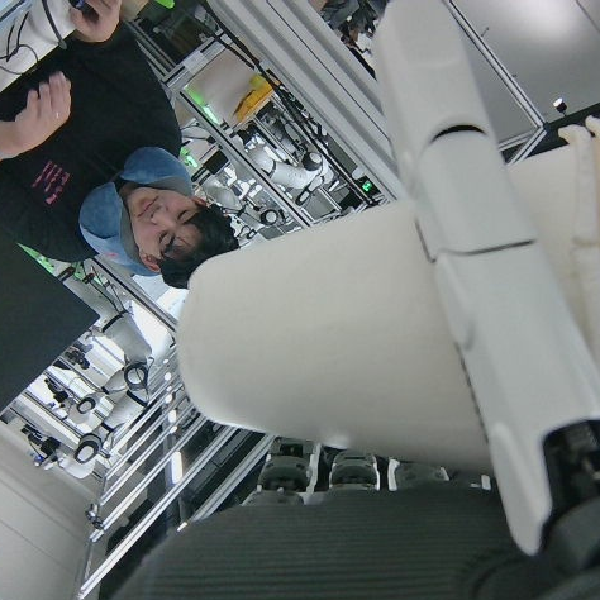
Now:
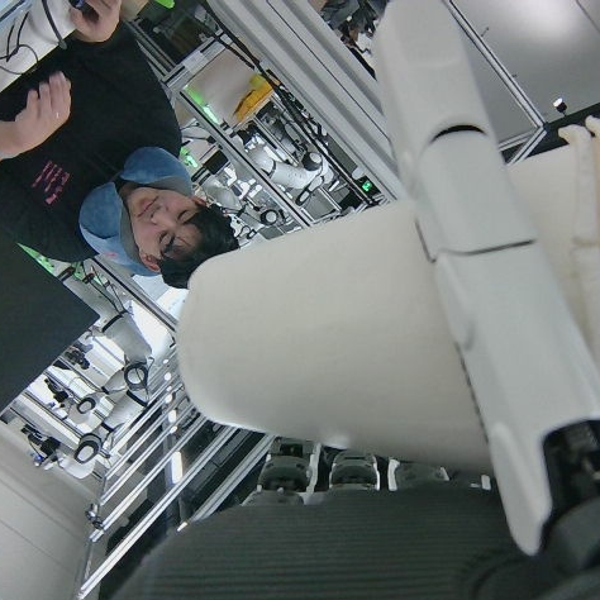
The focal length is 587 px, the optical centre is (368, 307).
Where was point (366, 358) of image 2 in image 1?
moved
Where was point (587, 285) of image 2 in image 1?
moved
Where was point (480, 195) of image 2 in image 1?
moved
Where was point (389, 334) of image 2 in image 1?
moved
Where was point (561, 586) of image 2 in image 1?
on the gripper
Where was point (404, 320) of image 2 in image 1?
moved
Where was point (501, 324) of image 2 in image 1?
moved
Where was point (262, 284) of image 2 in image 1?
moved
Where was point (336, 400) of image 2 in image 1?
moved
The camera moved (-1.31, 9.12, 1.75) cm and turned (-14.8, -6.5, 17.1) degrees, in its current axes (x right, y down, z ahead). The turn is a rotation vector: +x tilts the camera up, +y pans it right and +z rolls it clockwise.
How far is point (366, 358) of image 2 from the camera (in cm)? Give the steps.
Same point in image 1: it moved, so can't triangulate
Depth by eye ≈ 11.2 cm
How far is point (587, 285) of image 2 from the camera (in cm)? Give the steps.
Same point in image 1: it moved, so can't triangulate
Depth by eye ≈ 9.2 cm
